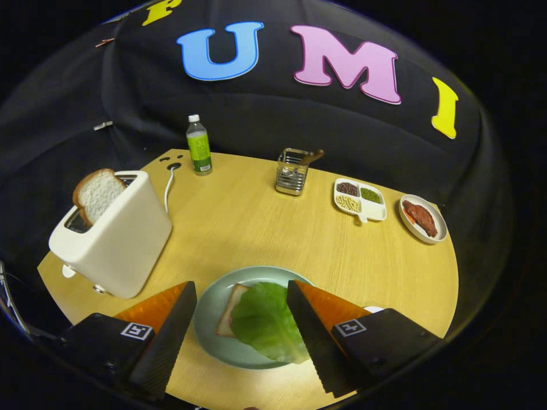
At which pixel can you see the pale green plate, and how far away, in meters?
[209, 319], 0.211 meters

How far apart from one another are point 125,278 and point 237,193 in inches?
14.15

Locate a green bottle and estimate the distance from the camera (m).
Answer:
(199, 146), 0.475 m

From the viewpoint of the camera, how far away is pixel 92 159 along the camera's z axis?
51.6 cm

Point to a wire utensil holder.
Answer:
[291,171]

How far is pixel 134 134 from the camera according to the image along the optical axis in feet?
2.155

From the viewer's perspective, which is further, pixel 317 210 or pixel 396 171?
pixel 396 171

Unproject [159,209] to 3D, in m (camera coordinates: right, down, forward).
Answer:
(-0.200, 0.007, 0.287)

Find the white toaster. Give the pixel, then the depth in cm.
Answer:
[118,236], 18.6 cm

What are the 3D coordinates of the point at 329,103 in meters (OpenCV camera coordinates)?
(0.194, -0.373, 0.502)

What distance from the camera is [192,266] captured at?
0.298m

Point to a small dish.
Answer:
(422, 218)

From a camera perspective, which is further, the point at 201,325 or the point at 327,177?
the point at 327,177

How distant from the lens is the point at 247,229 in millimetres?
392

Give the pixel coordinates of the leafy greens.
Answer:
[266,322]

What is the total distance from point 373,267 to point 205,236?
36.2cm

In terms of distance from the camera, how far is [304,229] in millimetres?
409

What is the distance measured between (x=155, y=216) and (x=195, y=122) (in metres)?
0.328

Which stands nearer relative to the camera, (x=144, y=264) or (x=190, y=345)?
(x=190, y=345)

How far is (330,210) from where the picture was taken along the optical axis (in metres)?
0.472

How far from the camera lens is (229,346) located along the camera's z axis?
0.603ft

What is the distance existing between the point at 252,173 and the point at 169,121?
0.482m

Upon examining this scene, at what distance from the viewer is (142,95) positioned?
538 mm
